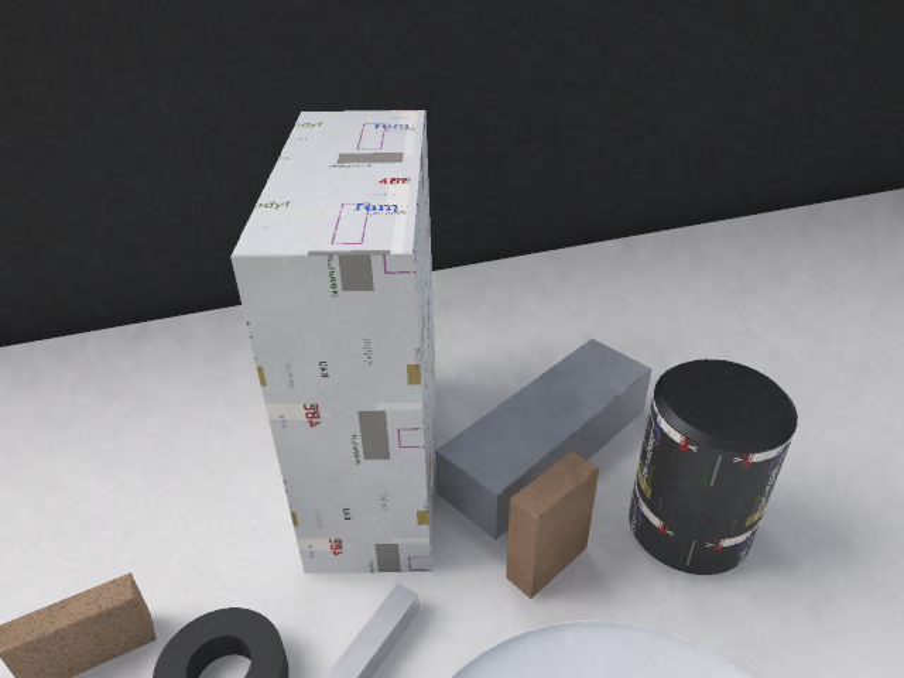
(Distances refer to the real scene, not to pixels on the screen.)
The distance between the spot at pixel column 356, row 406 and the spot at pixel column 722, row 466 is 188mm.
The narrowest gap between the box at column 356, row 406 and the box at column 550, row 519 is 45mm.
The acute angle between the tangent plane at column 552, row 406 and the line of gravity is 90°.
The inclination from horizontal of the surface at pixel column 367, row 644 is 0°.
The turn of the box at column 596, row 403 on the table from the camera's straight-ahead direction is 46°.
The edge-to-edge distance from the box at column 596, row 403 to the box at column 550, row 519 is 23mm.
